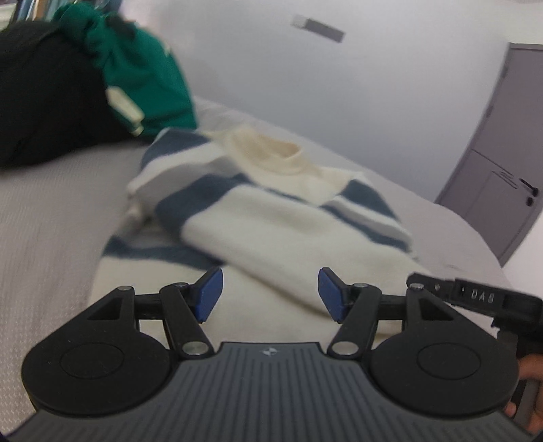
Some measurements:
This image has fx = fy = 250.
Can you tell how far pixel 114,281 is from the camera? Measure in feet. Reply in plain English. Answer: 0.6 feet.
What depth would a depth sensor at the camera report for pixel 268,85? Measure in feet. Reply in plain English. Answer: The depth is 4.6 feet.
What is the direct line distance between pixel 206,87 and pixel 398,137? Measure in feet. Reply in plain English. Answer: About 4.2 feet, straight-line.
